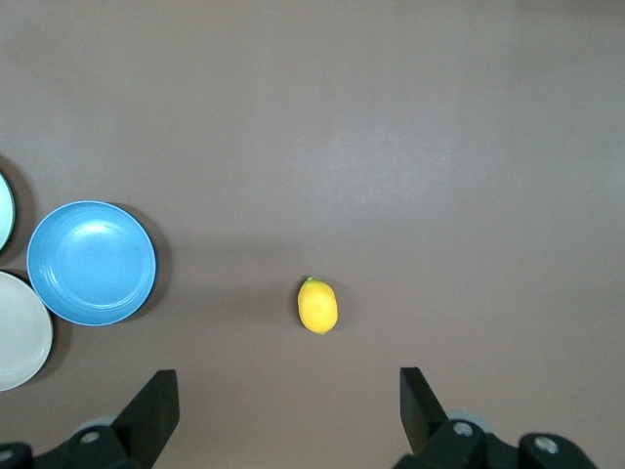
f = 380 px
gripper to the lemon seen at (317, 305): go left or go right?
Right, as far as I can tell.

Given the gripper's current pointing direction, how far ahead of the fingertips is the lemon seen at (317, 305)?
It's 16 in.

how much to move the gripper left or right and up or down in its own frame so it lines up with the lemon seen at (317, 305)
Move 1 in to the right and 4 in down.

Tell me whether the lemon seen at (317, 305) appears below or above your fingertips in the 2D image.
In the 2D image, the lemon seen at (317, 305) is above the fingertips.

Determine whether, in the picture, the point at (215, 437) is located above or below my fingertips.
The point at (215, 437) appears below the fingertips in the picture.

